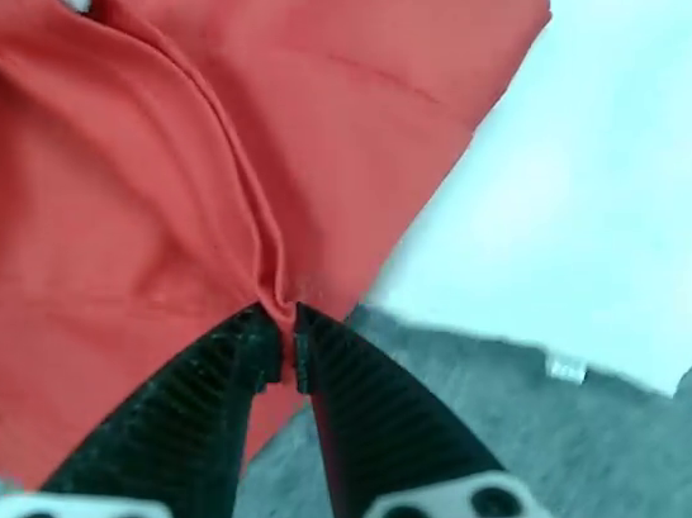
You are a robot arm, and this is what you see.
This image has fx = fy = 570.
<question>Of the spot at pixel (492,204) and the spot at pixel (453,471), which sits deeper in the scene?</question>
<answer>spot at pixel (492,204)</answer>
<question>Is the white shirt at (606,199) less than 10 centimetres away from where the picture was taken? Write 1 for yes and 0 for no.</question>
<answer>0</answer>
<question>Estimate, in the real 3D scene, the distance from the white shirt at (606,199) to the spot at pixel (160,402). (in centimetres) No need to be exact. Leave out the unit.</question>
<answer>17</answer>
<question>I need to know: is the spot at pixel (256,120) nearer the camera than the spot at pixel (160,402) is? Write 1 for yes and 0 for no.</question>
<answer>0</answer>
<question>What's the as-the-crow-flies distance from the spot at pixel (256,120) to the spot at pixel (93,167), in centimetres? No need to be exact. Leave out the unit.</question>
<answer>5</answer>
<question>Which is closest to the camera between the spot at pixel (492,131) and the spot at pixel (80,39)?</question>
<answer>spot at pixel (80,39)</answer>
<question>How far is the spot at pixel (453,471) away from the spot at pixel (492,131), in centimetres? No need to be exact. Leave out the unit.</question>
<answer>13</answer>
